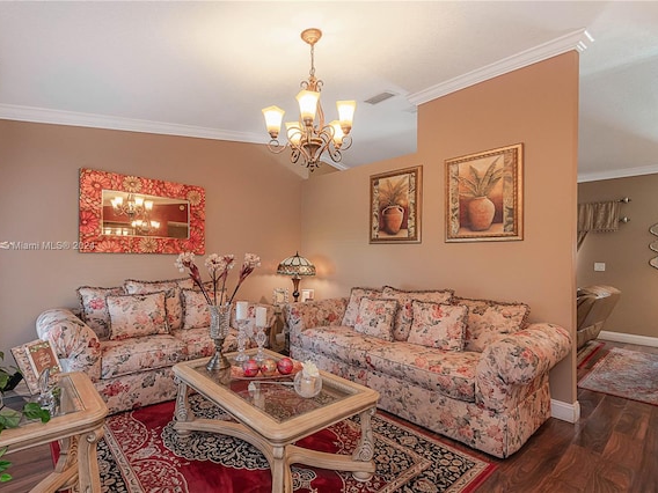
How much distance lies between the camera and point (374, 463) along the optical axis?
82.5 inches

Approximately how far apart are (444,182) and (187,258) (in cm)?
258

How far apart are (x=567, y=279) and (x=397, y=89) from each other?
7.58 feet

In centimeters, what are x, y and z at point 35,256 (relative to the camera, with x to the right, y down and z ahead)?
(-283, 10, 326)

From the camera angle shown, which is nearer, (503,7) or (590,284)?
(503,7)

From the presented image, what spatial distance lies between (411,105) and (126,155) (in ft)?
10.5

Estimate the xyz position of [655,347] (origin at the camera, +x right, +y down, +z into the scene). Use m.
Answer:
(4.75, 1.48, 5.25)

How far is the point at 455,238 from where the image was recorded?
348cm

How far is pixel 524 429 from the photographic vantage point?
237 centimetres

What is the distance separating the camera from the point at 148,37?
96.5 inches

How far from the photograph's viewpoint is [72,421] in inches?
54.5

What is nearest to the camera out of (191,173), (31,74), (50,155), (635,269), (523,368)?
(523,368)

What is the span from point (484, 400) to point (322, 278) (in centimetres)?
290

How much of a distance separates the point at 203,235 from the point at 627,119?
512 centimetres

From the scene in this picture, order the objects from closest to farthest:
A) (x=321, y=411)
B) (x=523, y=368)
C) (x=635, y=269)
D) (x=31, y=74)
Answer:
(x=321, y=411) → (x=523, y=368) → (x=31, y=74) → (x=635, y=269)

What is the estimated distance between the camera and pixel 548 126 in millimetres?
2899

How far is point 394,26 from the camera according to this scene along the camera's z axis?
98.3 inches

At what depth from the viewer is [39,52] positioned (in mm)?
2510

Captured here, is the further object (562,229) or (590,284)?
(590,284)

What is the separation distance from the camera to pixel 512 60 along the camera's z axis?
9.95 ft

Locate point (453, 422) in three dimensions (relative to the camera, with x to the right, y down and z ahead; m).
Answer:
(0.85, 1.20, 2.41)

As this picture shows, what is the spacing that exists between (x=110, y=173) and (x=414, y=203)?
3.29 metres
